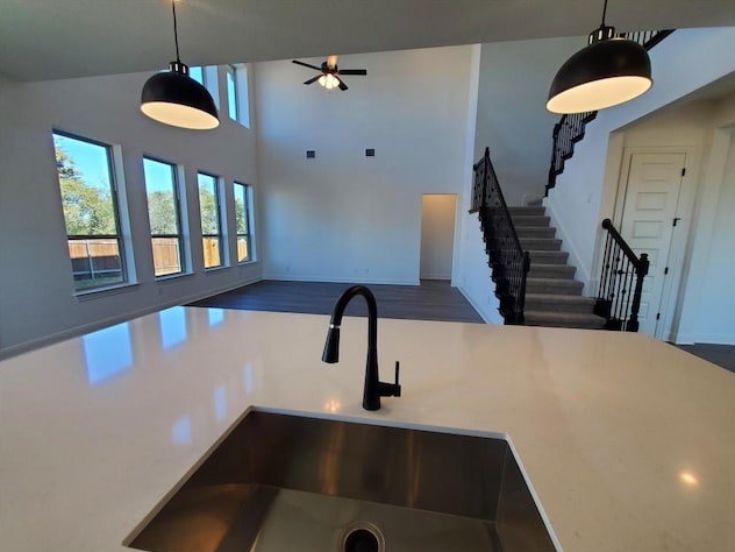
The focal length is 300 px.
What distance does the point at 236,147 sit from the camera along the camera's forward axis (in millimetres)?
6532

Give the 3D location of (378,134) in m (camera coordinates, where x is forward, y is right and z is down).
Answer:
(6.93, 0.26, -3.27)

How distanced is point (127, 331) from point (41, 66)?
3.27 metres

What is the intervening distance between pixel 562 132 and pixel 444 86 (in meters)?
2.91

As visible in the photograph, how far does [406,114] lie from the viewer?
6790 mm

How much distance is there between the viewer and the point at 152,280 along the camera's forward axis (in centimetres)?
455

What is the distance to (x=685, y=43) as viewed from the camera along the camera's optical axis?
249cm

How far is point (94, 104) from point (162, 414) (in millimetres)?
4734

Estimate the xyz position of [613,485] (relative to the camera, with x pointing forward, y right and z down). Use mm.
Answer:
(561, 465, 395)

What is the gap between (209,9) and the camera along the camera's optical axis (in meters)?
2.07

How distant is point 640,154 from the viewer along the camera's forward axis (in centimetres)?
343

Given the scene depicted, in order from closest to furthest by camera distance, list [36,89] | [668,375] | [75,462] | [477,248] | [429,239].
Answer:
1. [75,462]
2. [668,375]
3. [36,89]
4. [477,248]
5. [429,239]

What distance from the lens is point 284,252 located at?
7669 mm

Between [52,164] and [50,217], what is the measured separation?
0.57 meters

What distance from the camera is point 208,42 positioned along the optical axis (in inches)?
97.6

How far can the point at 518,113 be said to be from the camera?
5.97 meters

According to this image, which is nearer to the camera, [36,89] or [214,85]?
[36,89]

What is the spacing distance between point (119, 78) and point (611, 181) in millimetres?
6238

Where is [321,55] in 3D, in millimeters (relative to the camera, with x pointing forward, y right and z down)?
(2736, -417, -2012)

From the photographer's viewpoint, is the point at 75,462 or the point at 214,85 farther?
the point at 214,85

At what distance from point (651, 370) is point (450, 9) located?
7.84 feet

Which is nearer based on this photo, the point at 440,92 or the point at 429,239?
the point at 440,92

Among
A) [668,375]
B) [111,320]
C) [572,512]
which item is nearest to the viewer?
[572,512]
